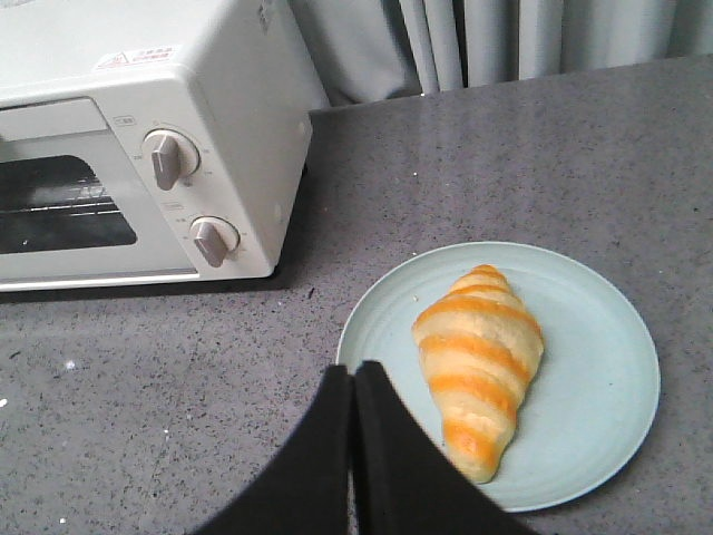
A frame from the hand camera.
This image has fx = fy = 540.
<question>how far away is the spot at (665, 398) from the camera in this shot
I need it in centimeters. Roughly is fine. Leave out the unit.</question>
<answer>34</answer>
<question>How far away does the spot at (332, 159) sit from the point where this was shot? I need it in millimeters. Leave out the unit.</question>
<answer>587</answer>
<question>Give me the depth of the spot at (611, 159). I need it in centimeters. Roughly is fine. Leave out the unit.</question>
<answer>50</answer>
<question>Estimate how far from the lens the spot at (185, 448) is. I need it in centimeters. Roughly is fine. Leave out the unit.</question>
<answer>38</answer>
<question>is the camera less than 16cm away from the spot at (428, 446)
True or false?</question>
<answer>True</answer>
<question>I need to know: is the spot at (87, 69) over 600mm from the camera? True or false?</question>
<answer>False</answer>
